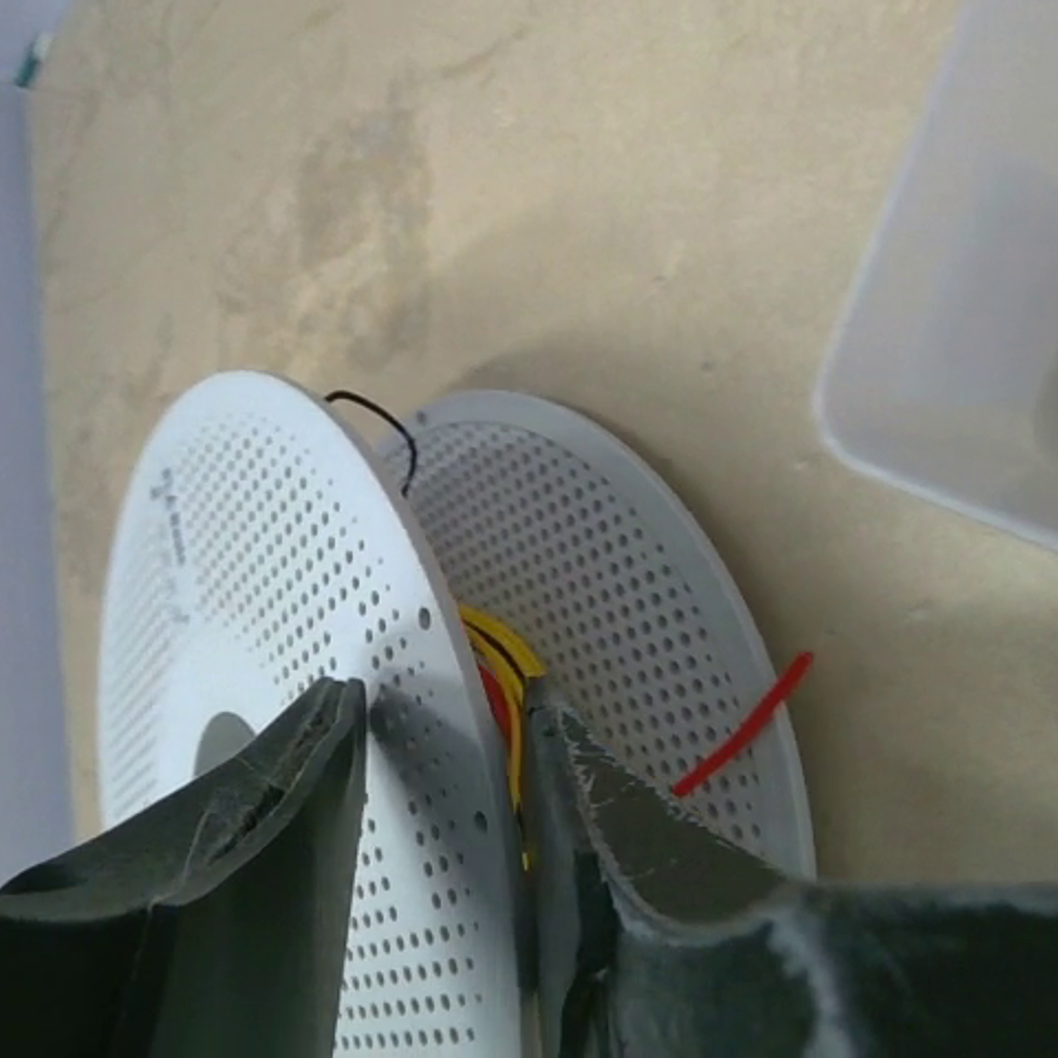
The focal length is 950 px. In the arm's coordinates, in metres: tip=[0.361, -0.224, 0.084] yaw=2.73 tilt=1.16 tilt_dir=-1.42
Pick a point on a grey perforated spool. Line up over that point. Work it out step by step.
Grey perforated spool: at (571, 549)
Spot straight below the gripper: (657, 679)
Gap right in the picture ≈ -0.023 m
Gap up in the picture ≈ 0.025 m
Picture right, in the arm's axes = (cos(yaw), sin(yaw)) = (cos(2.73), sin(2.73)) = (-0.916, 0.400)
Picture up, in the arm's axes = (-sin(yaw), cos(yaw)) = (-0.400, -0.916)
Move = gap right × picture right + gap up × picture up = -0.023 × (-0.916, 0.400) + 0.025 × (-0.400, -0.916) = (0.011, -0.032) m
Target = tip + move = (0.361, -0.224) + (0.011, -0.032) = (0.372, -0.256) m
Distance to move = √(0.011² + (-0.032)²) = 0.034 m
Lined up to begin with (within 0.02 m)? 0.034 ≥ 0.02, so no
